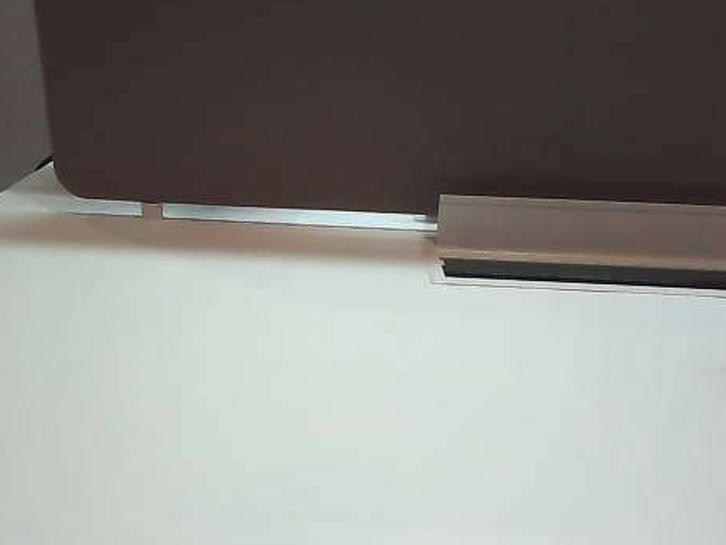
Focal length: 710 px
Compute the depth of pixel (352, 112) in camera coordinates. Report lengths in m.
0.767 m.
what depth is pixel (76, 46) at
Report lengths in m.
0.742 m.
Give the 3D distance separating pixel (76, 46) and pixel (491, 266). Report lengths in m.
0.486 m.
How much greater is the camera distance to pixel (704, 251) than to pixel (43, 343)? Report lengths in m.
0.270 m.
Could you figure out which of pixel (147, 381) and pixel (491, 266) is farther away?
Pixel (491, 266).
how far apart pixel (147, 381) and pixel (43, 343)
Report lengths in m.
0.102 m.
